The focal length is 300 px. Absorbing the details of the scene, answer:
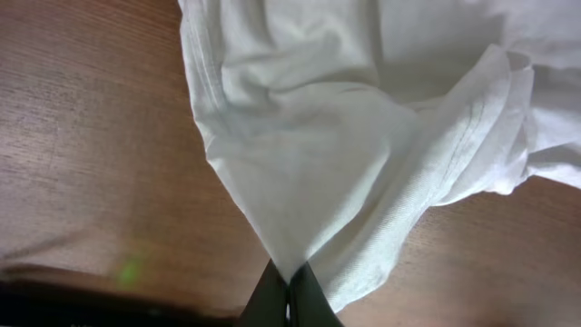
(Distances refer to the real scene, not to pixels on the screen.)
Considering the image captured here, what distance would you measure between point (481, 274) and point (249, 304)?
11.37 inches

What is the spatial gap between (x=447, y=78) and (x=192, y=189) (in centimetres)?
18.1

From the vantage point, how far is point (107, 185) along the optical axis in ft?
0.670

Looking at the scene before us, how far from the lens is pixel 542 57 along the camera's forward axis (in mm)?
173

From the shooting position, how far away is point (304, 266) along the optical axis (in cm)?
8.1

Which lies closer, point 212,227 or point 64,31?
point 64,31

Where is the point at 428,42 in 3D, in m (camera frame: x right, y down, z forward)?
(0.077, -0.069, 0.165)

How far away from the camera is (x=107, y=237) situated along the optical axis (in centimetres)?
22.7

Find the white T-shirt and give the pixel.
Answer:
[345, 136]

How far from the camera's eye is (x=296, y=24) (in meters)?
0.150

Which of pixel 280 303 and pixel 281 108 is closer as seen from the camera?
pixel 280 303

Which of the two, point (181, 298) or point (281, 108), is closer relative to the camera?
point (281, 108)

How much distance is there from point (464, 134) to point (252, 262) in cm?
18.3

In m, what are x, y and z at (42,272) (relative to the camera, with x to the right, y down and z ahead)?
(-0.207, 0.089, 0.242)

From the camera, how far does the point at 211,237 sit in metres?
0.232

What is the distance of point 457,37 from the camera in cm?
16.5

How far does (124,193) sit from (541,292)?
0.392 meters

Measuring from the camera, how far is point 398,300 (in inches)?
11.17
